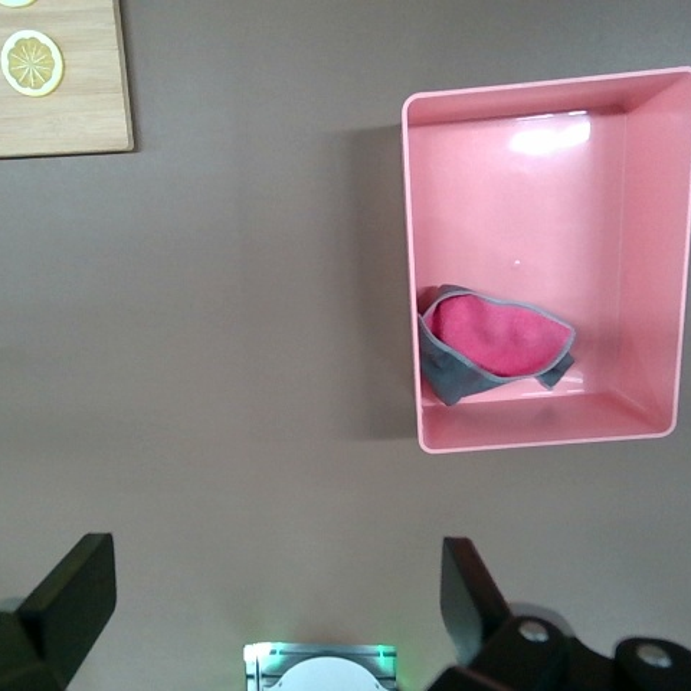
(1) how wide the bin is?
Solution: 251 mm
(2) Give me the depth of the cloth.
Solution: 582 mm
